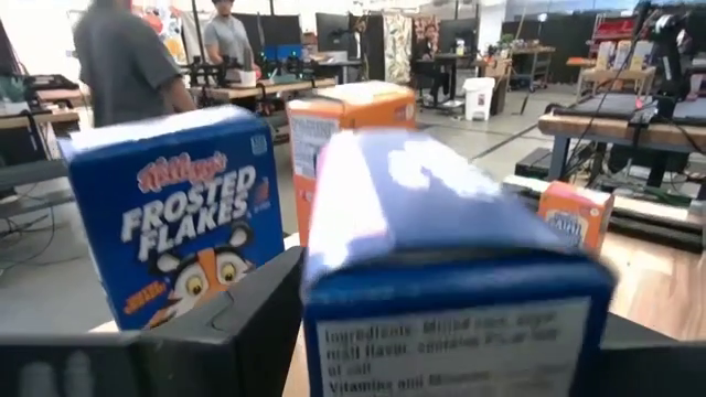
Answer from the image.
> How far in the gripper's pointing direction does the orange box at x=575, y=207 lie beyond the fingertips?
31.3 centimeters.
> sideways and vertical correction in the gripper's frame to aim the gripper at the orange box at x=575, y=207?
26.0 centimeters to the right, 10.1 centimeters down.
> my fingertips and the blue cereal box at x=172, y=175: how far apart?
8.5 centimeters.
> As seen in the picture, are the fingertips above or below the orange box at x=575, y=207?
Below.
